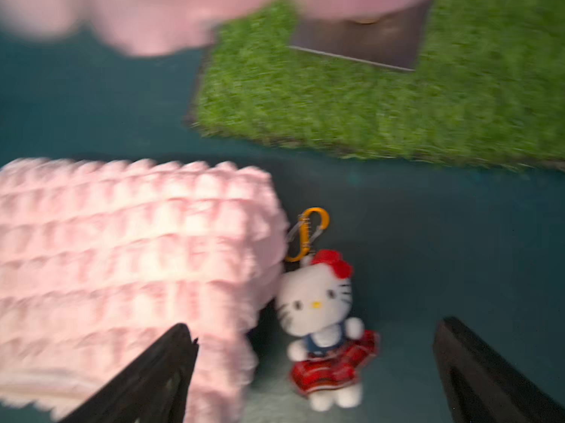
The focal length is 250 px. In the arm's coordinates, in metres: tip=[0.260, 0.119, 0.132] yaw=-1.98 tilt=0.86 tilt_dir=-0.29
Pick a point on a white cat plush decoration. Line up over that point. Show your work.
White cat plush decoration: pixel (317, 307)
Going straight down, the gripper lands at: (325, 328)
Error right in the picture: about -0.005 m
Error up in the picture: about 0.012 m
Picture right, in the arm's axes = (cos(yaw), sin(yaw)) = (cos(-1.98), sin(-1.98)) = (-0.398, -0.917)
Picture up, in the arm's axes = (-sin(yaw), cos(yaw)) = (0.917, -0.398)
Move = error right * picture right + error up * picture up = -0.005 * (-0.398, -0.917) + 0.012 * (0.917, -0.398) = (0.013, 0.000) m
Target = tip + move = (0.260, 0.119) + (0.013, 0.000) = (0.273, 0.119) m
Length of the move = sqrt(0.013^2 + 0.000^2) = 0.013 m
Lined up to begin with (within 0.02 m)? 0.013 < 0.02, so yes
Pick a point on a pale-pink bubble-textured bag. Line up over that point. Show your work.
Pale-pink bubble-textured bag: pixel (101, 264)
Going straight down, the gripper lands at: (325, 328)
Error right in the picture: about -0.157 m
Error up in the picture: about 0.036 m
Picture right, in the arm's axes = (cos(yaw), sin(yaw)) = (cos(-1.98), sin(-1.98)) = (-0.398, -0.917)
Picture up, in the arm's axes = (-sin(yaw), cos(yaw)) = (0.917, -0.398)
Move = error right * picture right + error up * picture up = -0.157 * (-0.398, -0.917) + 0.036 * (0.917, -0.398) = (0.095, 0.130) m
Target = tip + move = (0.260, 0.119) + (0.095, 0.130) = (0.355, 0.249) m
Length of the move = sqrt(0.095^2 + 0.130^2) = 0.161 m
Lined up to begin with (within 0.02 m)? 0.161 >= 0.02, so no
